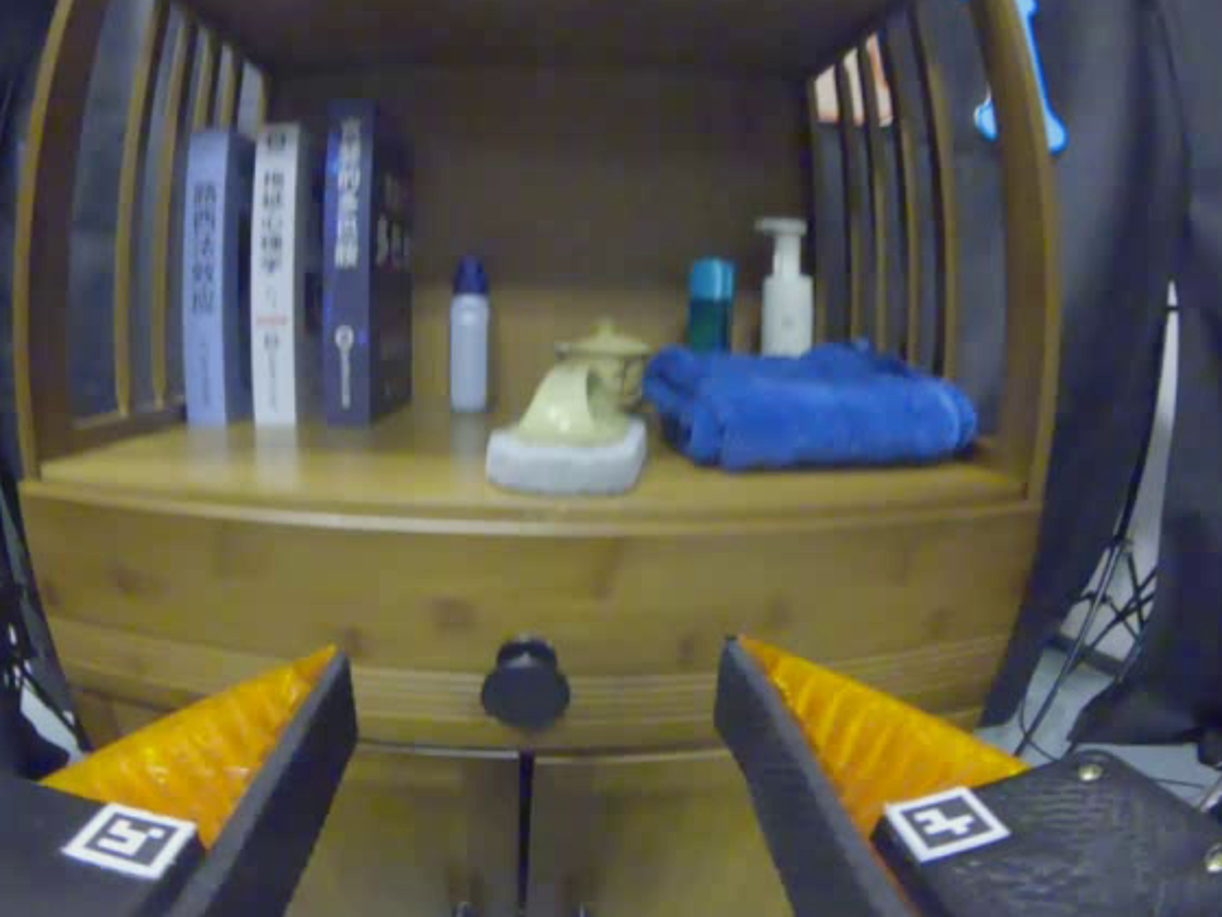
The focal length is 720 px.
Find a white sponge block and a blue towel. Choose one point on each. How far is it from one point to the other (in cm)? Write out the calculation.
White sponge block: pixel (533, 466), depth ≈ 33.0 cm
Blue towel: pixel (834, 407), depth ≈ 36.4 cm
Gap across the image ≈ 16.6 cm
Depth gap = 36.4 - 33.0 = 3.4 cm
Straight-line distance = √(gap across the image² + depth gap²) = √(16.6² + 3.4²) = 16.9 cm
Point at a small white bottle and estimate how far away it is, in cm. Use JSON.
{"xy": [465, 276], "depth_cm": 57.2}
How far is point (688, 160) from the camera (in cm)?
65.0
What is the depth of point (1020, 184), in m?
0.32
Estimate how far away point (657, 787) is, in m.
0.32
